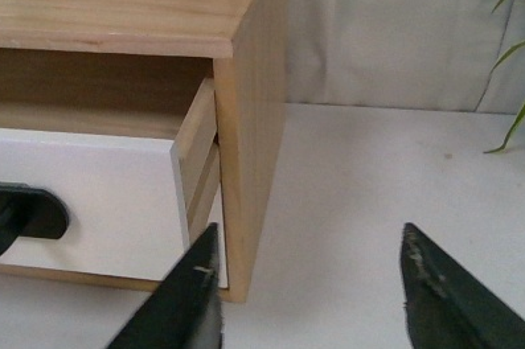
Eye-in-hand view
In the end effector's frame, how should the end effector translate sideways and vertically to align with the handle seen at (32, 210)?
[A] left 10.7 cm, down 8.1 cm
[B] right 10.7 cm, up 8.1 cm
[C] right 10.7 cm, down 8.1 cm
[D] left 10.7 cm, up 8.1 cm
[A] left 10.7 cm, down 8.1 cm

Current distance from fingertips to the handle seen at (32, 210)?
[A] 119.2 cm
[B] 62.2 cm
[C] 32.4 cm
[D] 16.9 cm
[D] 16.9 cm

